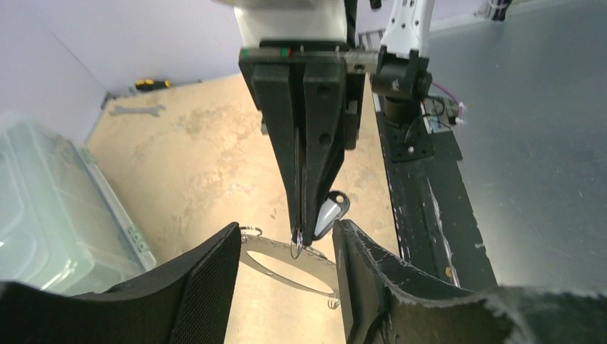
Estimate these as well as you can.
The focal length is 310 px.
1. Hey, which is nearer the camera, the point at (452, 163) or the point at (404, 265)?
The point at (404, 265)
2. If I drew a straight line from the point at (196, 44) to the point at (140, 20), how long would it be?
13.0 cm
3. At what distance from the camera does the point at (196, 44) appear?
76.8 cm
